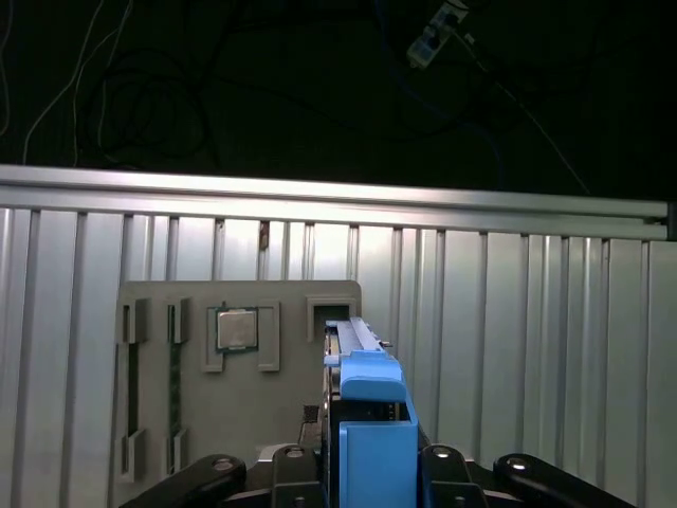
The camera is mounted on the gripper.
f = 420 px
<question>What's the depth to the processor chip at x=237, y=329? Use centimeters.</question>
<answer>35.0 centimeters.</answer>
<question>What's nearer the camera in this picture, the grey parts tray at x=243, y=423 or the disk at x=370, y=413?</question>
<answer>The disk.</answer>
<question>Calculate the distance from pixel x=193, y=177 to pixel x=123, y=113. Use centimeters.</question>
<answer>96.7 centimeters.</answer>
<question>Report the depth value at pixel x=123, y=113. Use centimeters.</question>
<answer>114.6 centimeters.</answer>
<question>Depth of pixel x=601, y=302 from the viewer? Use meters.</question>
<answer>0.386 meters.</answer>
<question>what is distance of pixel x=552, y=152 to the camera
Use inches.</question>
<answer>48.0 inches.</answer>
